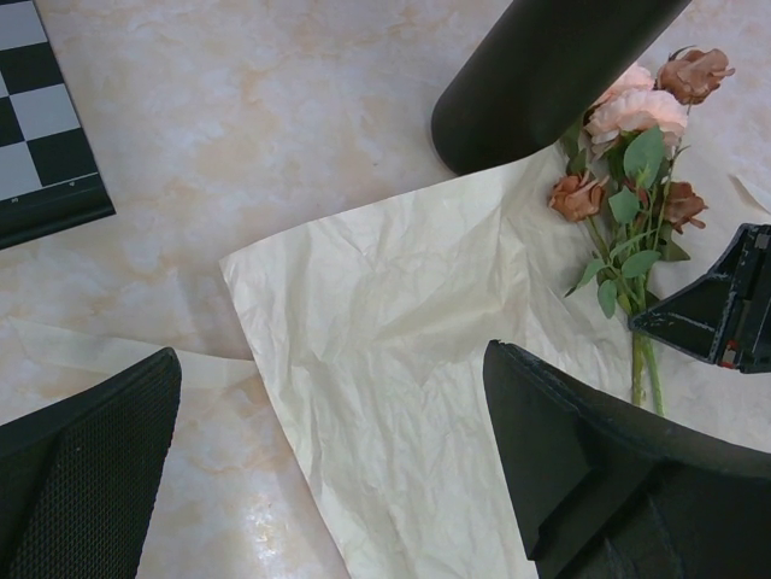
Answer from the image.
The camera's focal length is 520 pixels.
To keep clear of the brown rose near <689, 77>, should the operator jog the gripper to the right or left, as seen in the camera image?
left
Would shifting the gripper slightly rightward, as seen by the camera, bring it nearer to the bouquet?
yes
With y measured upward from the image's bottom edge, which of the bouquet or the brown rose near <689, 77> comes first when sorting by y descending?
the brown rose
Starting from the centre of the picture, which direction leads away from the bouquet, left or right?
left
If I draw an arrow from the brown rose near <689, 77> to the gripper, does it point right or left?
left
